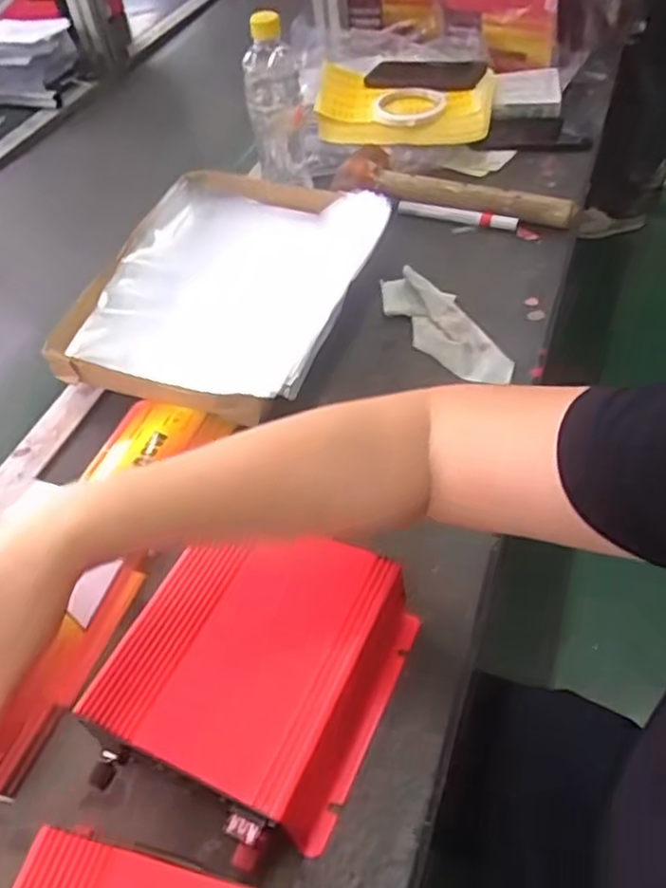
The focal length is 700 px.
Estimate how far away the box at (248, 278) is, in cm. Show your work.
Endpoints: (43, 356), (389, 204)
Real span: about 39.0 cm
Span in the image = sqrt((389 - 43)^2 + (356 - 204)^2) = 378 px
Depth = focal length * real span / span in the image = 700 * 39.0 / 378 = 72.2 cm
